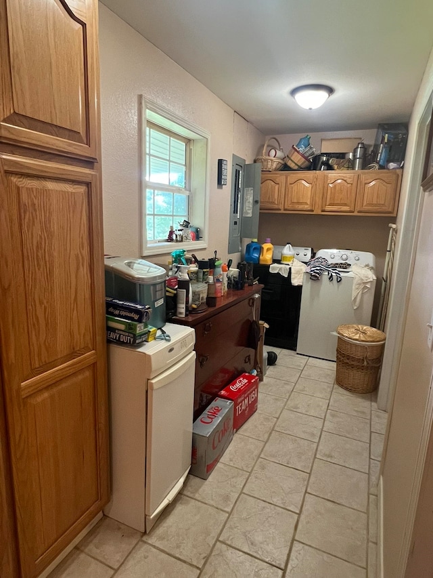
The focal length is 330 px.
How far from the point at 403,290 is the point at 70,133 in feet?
7.90

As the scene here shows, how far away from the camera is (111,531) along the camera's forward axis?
1.57m

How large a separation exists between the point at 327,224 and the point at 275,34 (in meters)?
2.50

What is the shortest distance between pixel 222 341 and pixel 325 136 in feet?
9.72

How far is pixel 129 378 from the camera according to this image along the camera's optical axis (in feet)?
4.81

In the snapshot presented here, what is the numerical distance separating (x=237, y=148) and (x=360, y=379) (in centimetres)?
254

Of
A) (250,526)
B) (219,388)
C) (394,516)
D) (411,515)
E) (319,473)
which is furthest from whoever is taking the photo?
(219,388)

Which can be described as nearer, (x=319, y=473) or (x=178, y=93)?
(x=319, y=473)

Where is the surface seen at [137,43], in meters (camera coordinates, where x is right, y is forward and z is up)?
(-0.47, 1.98, 1.45)

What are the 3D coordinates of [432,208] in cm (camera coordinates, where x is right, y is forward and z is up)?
(76, 117, 28)

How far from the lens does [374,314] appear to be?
3836mm

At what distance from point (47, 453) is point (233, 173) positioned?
2.96m

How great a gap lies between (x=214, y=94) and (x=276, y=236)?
6.49 feet

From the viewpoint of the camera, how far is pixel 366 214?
3605 millimetres

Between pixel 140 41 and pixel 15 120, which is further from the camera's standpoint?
pixel 140 41

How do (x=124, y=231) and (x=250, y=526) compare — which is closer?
(x=250, y=526)

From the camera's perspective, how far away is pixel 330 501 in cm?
180

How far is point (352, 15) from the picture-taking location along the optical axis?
175 centimetres

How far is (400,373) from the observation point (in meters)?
1.59

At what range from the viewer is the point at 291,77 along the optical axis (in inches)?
98.1

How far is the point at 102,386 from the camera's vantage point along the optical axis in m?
1.46

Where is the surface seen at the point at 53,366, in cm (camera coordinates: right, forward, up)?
(-59, 121, -28)

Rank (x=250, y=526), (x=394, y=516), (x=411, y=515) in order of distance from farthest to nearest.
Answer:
(x=250, y=526) → (x=394, y=516) → (x=411, y=515)
